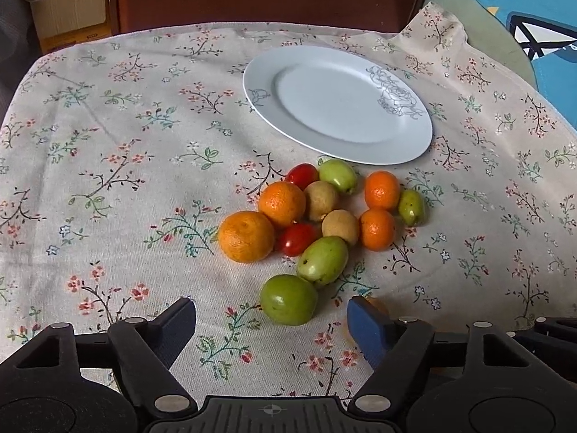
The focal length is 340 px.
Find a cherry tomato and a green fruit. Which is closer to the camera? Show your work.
Cherry tomato: pixel (299, 236), depth ≈ 21.8 cm
Green fruit: pixel (289, 298), depth ≈ 18.3 cm
Comparison: 18.3 < 21.8
Answer: green fruit
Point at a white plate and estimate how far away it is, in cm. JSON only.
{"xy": [335, 102], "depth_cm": 33.8}
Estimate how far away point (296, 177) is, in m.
0.251
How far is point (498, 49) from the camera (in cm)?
33.9
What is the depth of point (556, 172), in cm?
30.7
